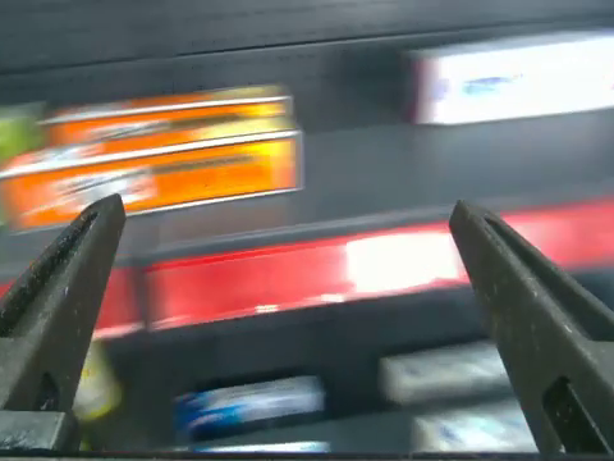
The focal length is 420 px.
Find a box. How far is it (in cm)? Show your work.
Location: (230, 160)
Edge pixels: (141, 137), (151, 210)
Apparent size = √((151 − 141)² + (210 − 137)²) = 74 px
Actual size ≈ 4.8 cm
Depth = focal length × actual size / apparent size = 420 × 4.8 / 74 = 27.2 cm
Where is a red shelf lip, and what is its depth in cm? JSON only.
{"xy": [596, 232], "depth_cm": 27.3}
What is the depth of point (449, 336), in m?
0.688
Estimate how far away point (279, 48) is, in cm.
46.9
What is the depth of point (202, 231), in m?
0.261
